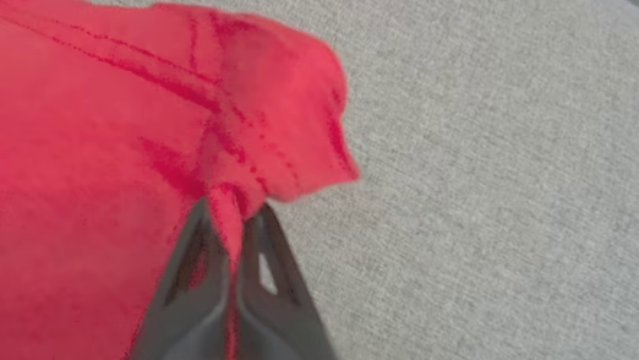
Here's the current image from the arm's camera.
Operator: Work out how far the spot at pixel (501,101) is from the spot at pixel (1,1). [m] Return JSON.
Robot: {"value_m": 0.185}
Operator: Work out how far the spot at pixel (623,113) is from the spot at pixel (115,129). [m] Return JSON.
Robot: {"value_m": 0.202}
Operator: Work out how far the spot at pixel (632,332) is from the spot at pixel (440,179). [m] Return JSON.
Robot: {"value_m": 0.091}
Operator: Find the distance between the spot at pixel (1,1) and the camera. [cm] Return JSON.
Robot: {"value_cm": 18.1}
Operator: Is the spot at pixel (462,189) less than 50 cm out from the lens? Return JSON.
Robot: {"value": true}
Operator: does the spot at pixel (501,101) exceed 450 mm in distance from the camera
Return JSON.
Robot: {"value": false}
